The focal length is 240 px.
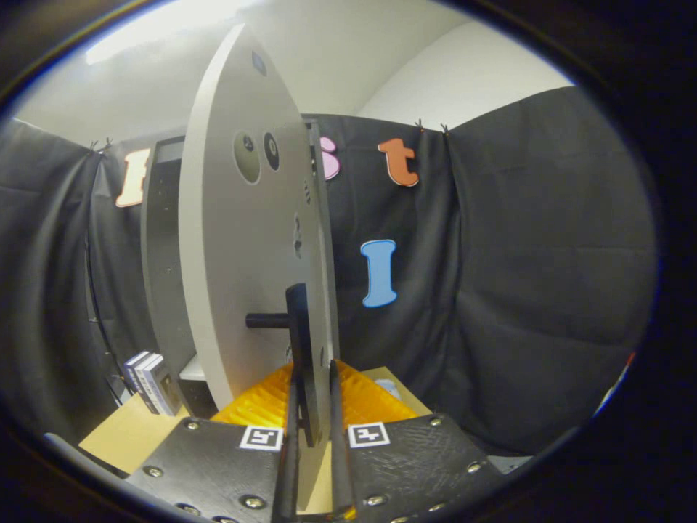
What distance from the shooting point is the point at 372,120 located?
3.220 feet

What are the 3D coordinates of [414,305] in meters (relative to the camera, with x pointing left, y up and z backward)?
(-0.315, -0.230, -1.067)

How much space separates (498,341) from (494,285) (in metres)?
0.288

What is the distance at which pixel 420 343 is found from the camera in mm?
1105

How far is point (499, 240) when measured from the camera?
0.898 m

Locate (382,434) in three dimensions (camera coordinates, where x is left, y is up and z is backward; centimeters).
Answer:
(-1.5, -6.8, -6.1)

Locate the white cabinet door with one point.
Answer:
(237, 240)

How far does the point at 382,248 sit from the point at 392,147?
1.842 ft

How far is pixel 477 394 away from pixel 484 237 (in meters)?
0.893

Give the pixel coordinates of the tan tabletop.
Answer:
[125, 436]

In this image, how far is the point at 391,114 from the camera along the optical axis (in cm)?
170.5

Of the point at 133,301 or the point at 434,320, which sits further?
the point at 434,320

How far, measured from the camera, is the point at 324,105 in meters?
2.234

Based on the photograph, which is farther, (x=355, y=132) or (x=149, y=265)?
(x=355, y=132)

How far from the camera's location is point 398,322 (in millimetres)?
1049

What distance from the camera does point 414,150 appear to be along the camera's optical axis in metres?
1.043

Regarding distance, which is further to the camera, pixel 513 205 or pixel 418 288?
pixel 418 288

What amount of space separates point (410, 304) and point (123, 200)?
4.585 ft

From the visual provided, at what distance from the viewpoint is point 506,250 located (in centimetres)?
86.5
